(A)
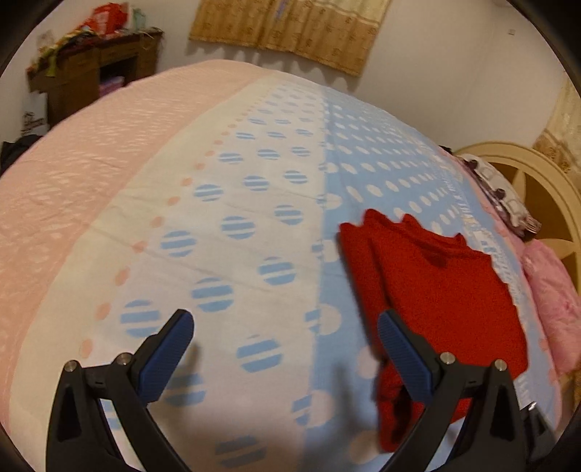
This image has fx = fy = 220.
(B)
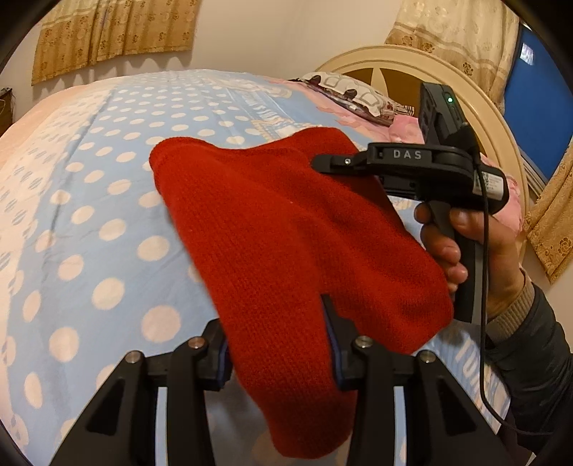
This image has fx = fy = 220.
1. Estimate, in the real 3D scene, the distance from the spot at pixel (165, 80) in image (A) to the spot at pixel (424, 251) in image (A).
About 0.720 m.
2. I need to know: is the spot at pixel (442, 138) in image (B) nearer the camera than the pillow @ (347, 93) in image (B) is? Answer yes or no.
Yes.
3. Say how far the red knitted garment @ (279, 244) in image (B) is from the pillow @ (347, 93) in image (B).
~1.090 m
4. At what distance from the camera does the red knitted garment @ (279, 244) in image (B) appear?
The camera is 0.116 m from the red knitted garment @ (279, 244) in image (B).
